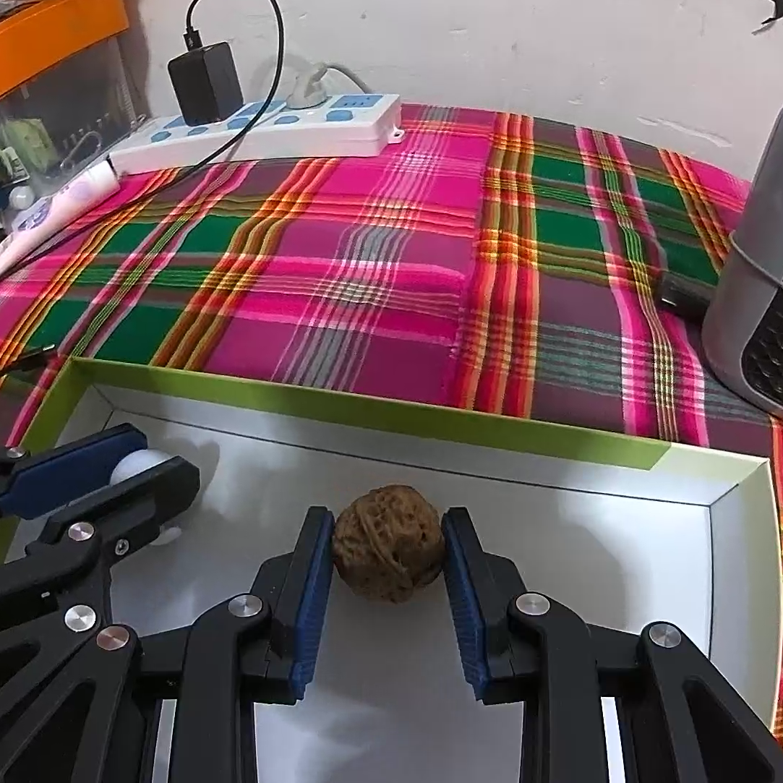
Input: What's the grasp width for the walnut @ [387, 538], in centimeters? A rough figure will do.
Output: To grasp the walnut @ [387, 538], the gripper must open about 3 cm.
